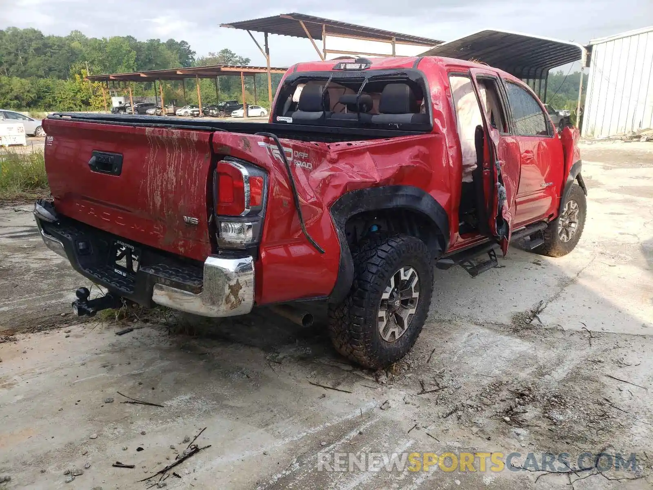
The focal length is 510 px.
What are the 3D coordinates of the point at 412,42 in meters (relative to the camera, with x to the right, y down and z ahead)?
(3.62, -8.55, 21.44)

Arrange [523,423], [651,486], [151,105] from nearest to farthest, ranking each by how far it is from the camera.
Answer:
1. [651,486]
2. [523,423]
3. [151,105]

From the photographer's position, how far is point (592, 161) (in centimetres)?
1323

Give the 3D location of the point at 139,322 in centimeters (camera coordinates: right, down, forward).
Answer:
(-144, 60, 392)

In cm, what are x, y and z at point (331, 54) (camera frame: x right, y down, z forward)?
(17, -681, 1822)

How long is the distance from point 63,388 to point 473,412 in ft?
7.73

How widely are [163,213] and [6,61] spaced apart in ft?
294

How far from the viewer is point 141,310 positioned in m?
4.04

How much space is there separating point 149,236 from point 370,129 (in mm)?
1874

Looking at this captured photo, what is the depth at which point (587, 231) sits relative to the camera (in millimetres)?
6652

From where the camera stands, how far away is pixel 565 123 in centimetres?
517

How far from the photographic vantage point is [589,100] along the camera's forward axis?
18.4 m

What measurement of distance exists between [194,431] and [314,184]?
1408 mm

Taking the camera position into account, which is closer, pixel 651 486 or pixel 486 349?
pixel 651 486

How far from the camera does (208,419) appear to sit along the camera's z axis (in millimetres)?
2711

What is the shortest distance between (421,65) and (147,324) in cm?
279

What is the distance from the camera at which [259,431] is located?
8.61 feet

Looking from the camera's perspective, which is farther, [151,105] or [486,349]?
[151,105]

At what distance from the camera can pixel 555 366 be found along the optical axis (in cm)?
335

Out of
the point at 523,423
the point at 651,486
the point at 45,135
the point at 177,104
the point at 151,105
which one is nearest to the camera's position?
the point at 651,486

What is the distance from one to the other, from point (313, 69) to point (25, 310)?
306 cm

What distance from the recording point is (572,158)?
16.9 ft
